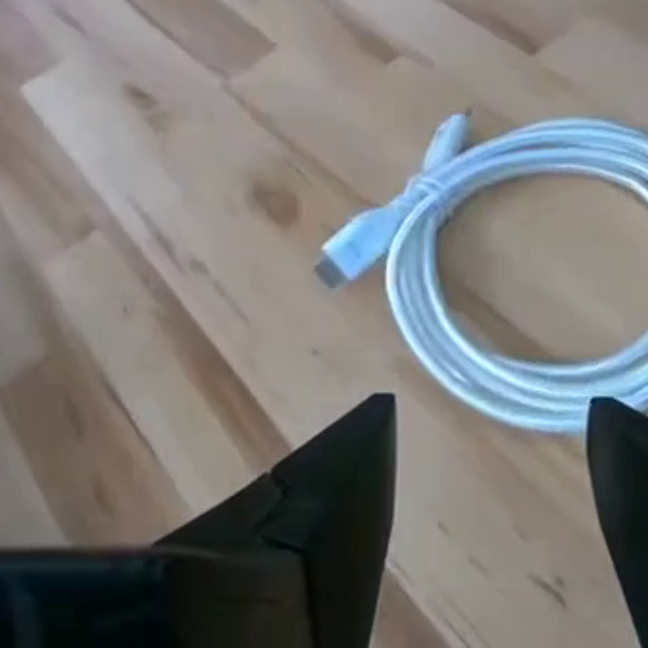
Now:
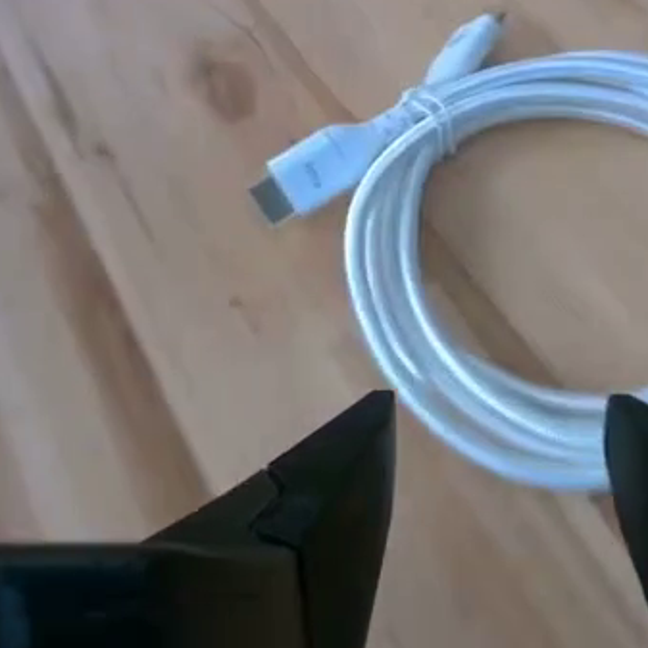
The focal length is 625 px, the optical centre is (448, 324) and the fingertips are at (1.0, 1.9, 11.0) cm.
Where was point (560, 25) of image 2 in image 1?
[513, 108]
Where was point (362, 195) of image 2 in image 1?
[393, 257]
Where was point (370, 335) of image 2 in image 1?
[420, 354]
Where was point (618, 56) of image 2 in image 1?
[560, 123]
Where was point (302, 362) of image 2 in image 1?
[374, 384]
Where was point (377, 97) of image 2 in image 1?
[390, 186]
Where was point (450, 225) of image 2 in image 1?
[461, 266]
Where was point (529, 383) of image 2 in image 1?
[539, 364]
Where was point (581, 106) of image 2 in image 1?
[540, 164]
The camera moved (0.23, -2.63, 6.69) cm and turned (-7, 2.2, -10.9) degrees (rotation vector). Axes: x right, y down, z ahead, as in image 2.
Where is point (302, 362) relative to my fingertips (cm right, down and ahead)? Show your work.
Match in image 1: (374, 384)
Lens distortion: small
With the camera's turn undone = (374, 384) rotated by (7, -2.2, 10.9) degrees = (347, 291)
Parallax in y = 291 - 362 = -71 px
Pixels from centre = 291 - 324 = -33 px
Depth = (focal length × move down - pixels from centre × move ahead) / parallax = (625 × (-2.63) - (-33) × 6.69) / (-71) = (-1643.75 - (-220.77)) / (-71) = -1422.98 / (-71) = 20.0 cm
Right of the camera = (x - centre x) × depth / focal length = (302 - 448) × 20.0 / 625 = -4.7 cm
Down from the camera = (y - centre y) × depth / focal length = (362 - 324) × 20.0 / 625 = 1.2 cm
From the fingertips = (right, down, depth) - fingertips = (-4.7, 1.2, 20.0) - (1.0, 1.9, 11.0) = (-5.7, -0.7, 9.0) cm
Between the fingers? no
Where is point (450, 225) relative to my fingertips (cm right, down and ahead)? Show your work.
Match in image 1: (461, 266)
Lens distortion: small
With the camera's turn undone = (461, 266) rotated by (7, -2.2, 10.9) degrees = (455, 190)
Parallax in y = 190 - 225 = -35 px
Pixels from centre = 190 - 324 = -134 px
Depth = (focal length × move down - pixels from centre × move ahead) / parallax = (625 × (-2.63) - (-134) × 6.69) / (-35) = (-1643.75 - (-896.46)) / (-35) = -747.29 / (-35) = 21.4 cm
Right of the camera = (x - centre x) × depth / focal length = (450 - 448) × 21.4 / 625 = 0.1 cm
Down from the camera = (y - centre y) × depth / focal length = (225 - 324) × 21.4 / 625 = -3.4 cm
From the fingertips = (right, down, depth) - fingertips = (0.1, -3.4, 21.4) - (1.0, 1.9, 11.0) = (-0.9, -5.3, 10.4) cm
Between the fingers? no
